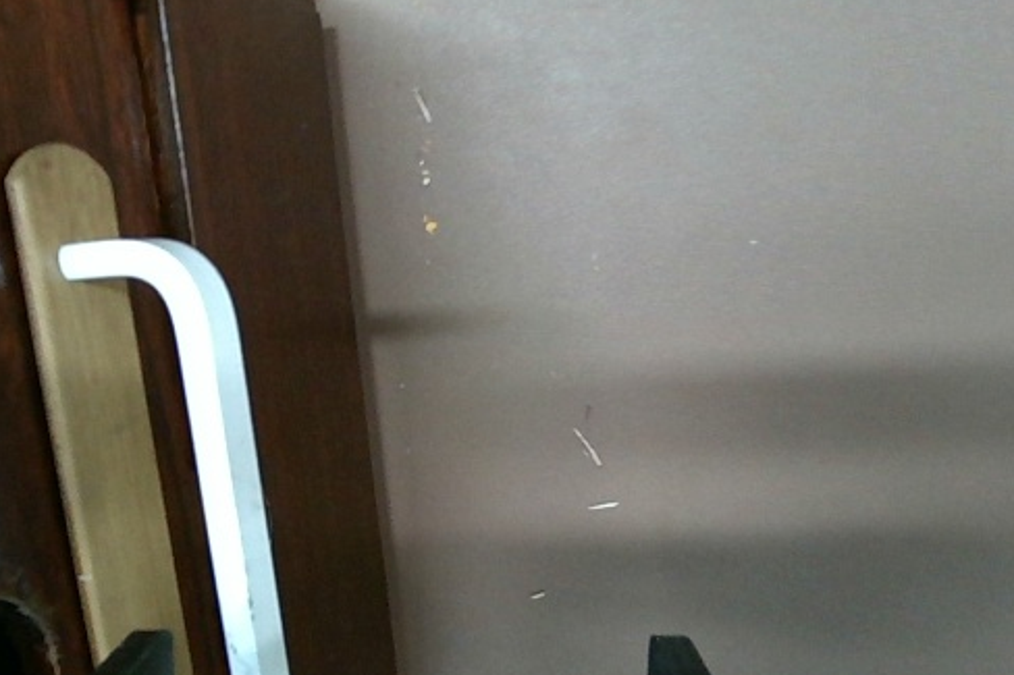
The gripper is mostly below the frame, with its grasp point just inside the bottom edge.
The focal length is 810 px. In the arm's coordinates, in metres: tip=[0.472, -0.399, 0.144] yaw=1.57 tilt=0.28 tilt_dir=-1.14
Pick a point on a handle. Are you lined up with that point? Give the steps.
Handle: pixel (219, 468)
Spot straight below the gripper: (536, 431)
Offset right in the image ≈ -0.041 m
Offset up in the image ≈ 0.038 m (measured in the arm's xy plane; from this camera angle, the point appears below the landing spot)
Image right, in the arm's axes = (cos(yaw), sin(yaw)) = (cos(1.57), sin(1.57)) = (0.001, 1.000)
Image up, in the arm's axes = (-sin(yaw), cos(yaw)) = (-1.000, 0.001)
Move = offset right * image right + offset up * image up = -0.041 * (0.001, 1.000) + 0.038 * (-1.000, 0.001) = (-0.038, -0.041) m
New position = tip + move = (0.472, -0.399) + (-0.038, -0.041) = (0.434, -0.440) m
Length of the move = sqrt((-0.038)^2 + (-0.041)^2) = 0.056 m
Lined up (within 0.02 m)? 0.056 >= 0.02, so no
